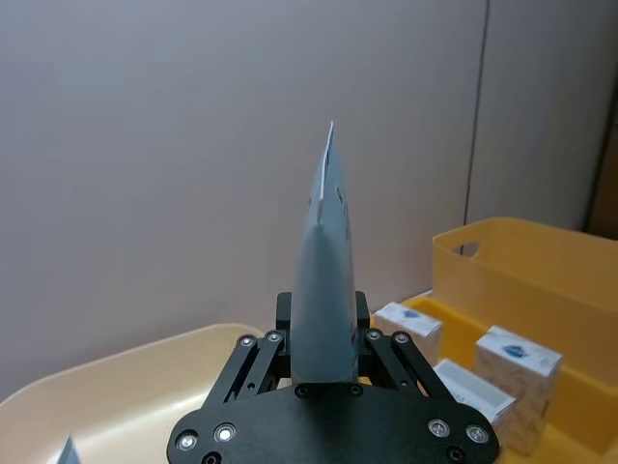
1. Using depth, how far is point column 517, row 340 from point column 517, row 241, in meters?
0.337
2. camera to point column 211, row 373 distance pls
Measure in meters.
0.426
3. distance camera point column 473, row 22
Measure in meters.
0.531
